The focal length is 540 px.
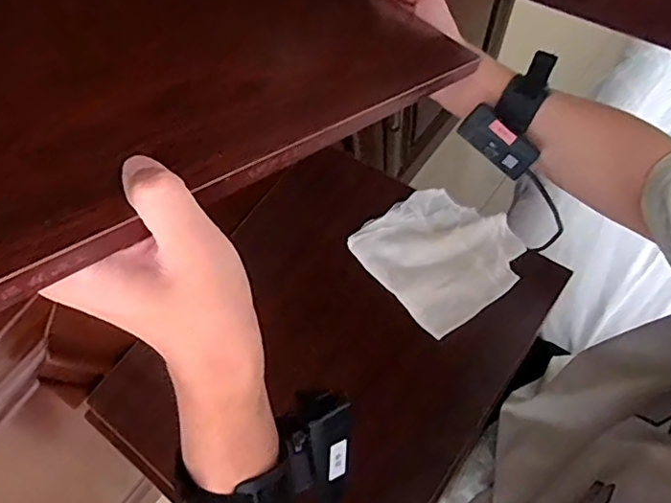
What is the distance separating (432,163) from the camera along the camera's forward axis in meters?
1.006

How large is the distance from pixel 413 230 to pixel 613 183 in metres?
0.226

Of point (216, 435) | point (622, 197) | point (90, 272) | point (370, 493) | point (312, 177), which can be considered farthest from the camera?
point (312, 177)

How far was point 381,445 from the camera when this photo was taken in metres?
0.607

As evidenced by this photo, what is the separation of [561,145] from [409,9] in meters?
0.186

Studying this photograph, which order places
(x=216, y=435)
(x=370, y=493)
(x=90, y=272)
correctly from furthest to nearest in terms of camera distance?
(x=370, y=493) > (x=216, y=435) > (x=90, y=272)

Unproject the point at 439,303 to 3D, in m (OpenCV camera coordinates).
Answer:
(0.113, 0.056, 0.583)

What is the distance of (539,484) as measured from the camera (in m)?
0.459

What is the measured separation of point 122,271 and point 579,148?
40.0cm

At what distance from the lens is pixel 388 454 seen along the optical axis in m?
0.604

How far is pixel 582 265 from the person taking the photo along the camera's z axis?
0.684m

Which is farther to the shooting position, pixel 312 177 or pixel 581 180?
pixel 312 177

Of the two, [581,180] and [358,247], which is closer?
[581,180]

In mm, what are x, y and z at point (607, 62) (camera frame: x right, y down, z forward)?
(442, -307, 860)

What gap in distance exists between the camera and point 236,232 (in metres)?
0.638

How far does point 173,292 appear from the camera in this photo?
0.232 metres

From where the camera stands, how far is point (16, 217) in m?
0.215

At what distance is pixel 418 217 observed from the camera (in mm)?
630

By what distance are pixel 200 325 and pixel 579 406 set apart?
0.351 metres

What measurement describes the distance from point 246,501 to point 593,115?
414 millimetres

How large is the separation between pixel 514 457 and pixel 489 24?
79.4 cm

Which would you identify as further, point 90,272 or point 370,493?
point 370,493

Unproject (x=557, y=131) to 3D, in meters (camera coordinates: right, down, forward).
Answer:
(0.198, -0.107, 0.473)
